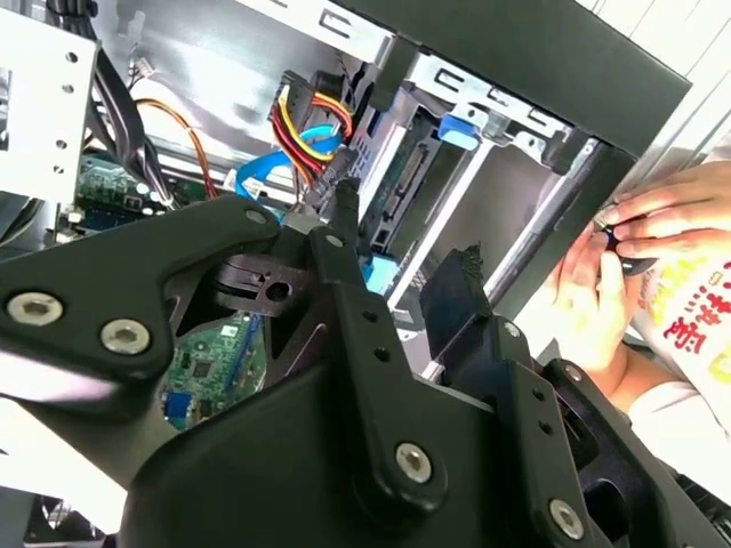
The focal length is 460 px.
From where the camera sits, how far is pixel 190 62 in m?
0.291

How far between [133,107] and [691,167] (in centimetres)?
46.4

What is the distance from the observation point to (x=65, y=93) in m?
0.148

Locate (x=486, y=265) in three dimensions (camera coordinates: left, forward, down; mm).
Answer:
(-74, 274, -4)

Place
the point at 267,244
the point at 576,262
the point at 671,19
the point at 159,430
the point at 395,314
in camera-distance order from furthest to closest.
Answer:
the point at 576,262, the point at 671,19, the point at 395,314, the point at 267,244, the point at 159,430

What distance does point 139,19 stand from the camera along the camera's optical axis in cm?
22.4

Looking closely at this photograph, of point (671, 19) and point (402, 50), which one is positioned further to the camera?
point (671, 19)

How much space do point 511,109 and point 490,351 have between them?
115mm

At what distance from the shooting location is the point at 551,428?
8.5 cm

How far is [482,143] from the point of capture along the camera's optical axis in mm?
204

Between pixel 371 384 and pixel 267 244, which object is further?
pixel 267 244

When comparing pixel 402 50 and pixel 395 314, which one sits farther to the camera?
pixel 395 314

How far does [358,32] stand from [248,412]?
0.435 feet

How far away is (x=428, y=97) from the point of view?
0.192 meters

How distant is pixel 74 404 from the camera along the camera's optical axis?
61 mm

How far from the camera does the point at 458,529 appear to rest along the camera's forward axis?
0.213ft

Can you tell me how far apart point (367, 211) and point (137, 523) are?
0.182 meters

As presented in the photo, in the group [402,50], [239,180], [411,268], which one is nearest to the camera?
[402,50]

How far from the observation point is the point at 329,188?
0.164 m

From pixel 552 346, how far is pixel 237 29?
0.502m

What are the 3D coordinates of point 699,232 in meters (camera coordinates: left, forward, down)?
(-0.302, 0.402, -0.035)

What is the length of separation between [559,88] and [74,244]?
175 mm

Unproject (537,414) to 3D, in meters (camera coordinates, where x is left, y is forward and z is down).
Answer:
(-0.033, 0.086, 0.027)
